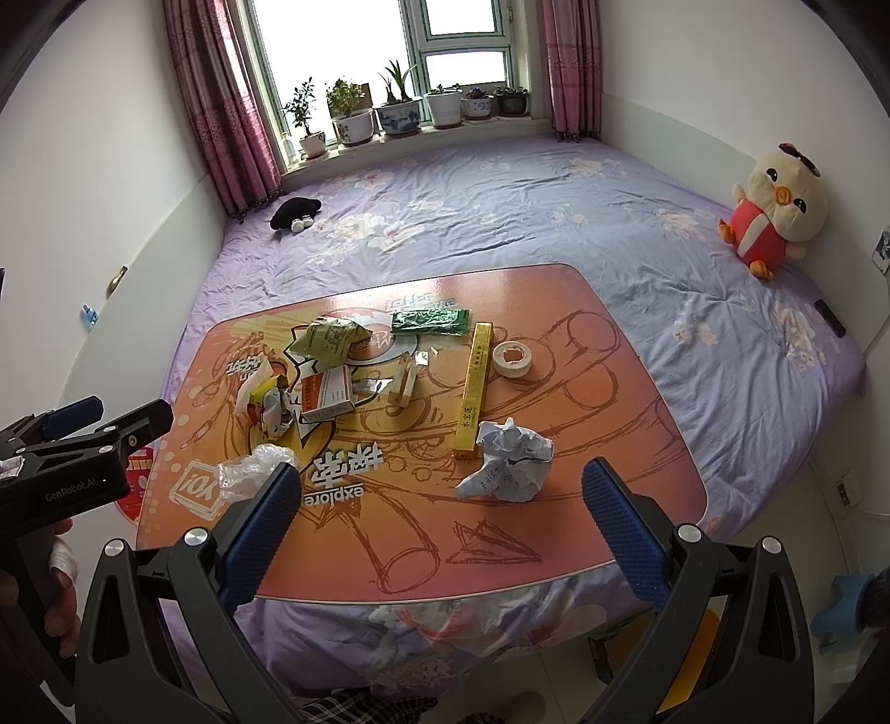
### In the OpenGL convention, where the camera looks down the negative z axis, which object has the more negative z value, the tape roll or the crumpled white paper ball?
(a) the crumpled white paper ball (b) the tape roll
b

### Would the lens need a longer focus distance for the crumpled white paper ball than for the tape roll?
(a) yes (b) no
b

